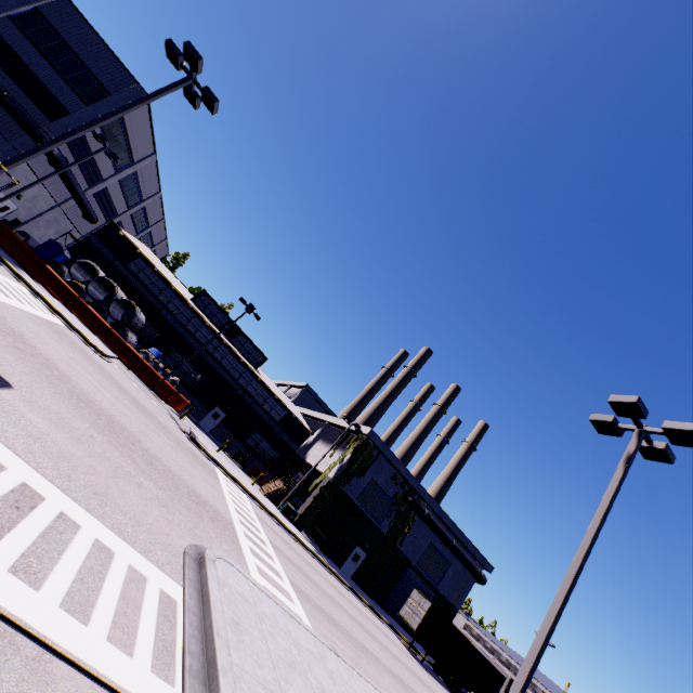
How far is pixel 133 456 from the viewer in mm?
10688

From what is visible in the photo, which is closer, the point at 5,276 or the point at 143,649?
the point at 143,649

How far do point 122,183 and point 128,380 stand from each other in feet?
79.4

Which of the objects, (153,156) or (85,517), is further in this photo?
(153,156)

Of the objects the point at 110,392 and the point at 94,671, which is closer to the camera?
the point at 94,671

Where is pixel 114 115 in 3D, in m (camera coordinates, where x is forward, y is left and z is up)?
(11.45, 7.68, 7.64)

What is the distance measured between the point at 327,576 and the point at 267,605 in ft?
57.1

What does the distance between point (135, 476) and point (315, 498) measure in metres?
23.5

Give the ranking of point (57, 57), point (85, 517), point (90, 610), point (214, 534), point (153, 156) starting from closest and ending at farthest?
point (90, 610) < point (85, 517) < point (214, 534) < point (57, 57) < point (153, 156)

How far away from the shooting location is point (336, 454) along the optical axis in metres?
35.4

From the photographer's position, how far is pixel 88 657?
3762 mm

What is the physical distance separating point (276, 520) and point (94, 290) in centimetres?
2335

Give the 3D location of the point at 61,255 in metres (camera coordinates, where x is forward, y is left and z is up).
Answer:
(28.73, 23.66, 7.59)

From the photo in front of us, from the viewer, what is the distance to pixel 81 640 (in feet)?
12.7

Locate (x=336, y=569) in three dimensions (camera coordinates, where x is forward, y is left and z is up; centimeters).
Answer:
(2881, 86, -1850)

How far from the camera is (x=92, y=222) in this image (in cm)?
3419

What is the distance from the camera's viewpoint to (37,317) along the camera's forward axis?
15.7 m

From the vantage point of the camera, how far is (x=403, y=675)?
17031 mm

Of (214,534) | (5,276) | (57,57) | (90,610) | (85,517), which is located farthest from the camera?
(57,57)

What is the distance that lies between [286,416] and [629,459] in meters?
34.0

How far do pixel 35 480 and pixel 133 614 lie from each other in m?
2.68

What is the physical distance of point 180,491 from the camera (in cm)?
1171

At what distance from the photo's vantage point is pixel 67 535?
16.9 feet
